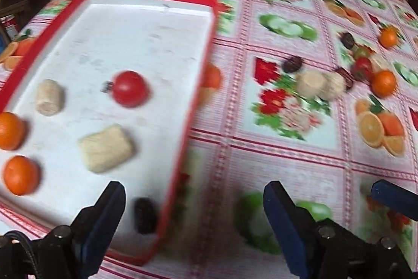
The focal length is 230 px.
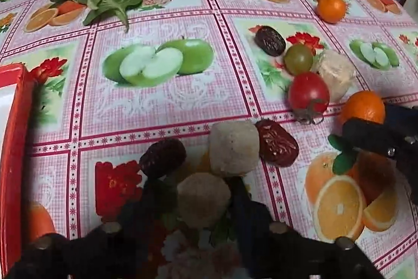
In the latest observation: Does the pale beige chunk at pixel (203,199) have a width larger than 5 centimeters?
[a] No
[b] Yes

a

